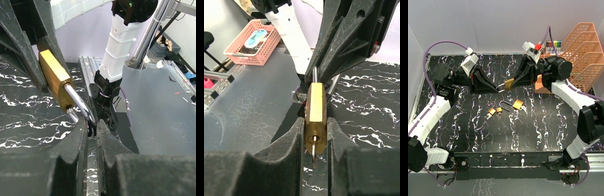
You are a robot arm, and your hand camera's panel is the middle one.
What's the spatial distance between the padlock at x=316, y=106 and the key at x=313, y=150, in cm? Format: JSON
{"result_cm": 3}
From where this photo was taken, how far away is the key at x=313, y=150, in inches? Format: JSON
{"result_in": 5}
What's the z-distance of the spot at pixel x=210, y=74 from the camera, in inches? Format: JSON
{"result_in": 38}
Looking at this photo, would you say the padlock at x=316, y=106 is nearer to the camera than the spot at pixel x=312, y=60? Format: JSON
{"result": true}
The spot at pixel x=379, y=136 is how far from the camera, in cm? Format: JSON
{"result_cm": 50}
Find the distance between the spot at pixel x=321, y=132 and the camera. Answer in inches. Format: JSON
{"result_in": 5}
